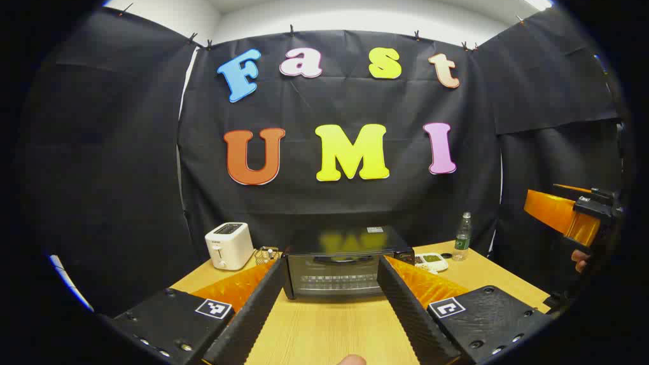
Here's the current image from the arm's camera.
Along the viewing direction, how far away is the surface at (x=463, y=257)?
~53.5 cm.
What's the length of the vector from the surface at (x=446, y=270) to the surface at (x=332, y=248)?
~40.3 cm.
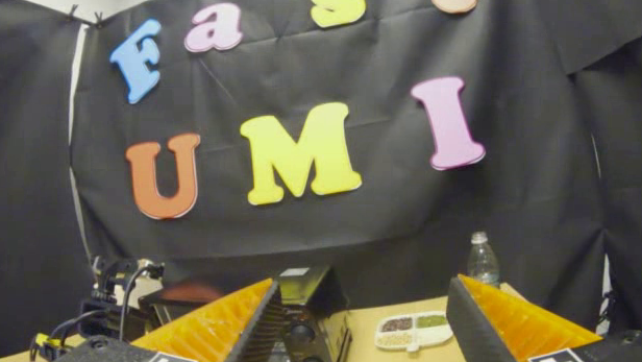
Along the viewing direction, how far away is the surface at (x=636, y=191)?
~58.7 cm.
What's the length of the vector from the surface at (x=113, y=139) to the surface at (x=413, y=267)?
~118.4 cm.
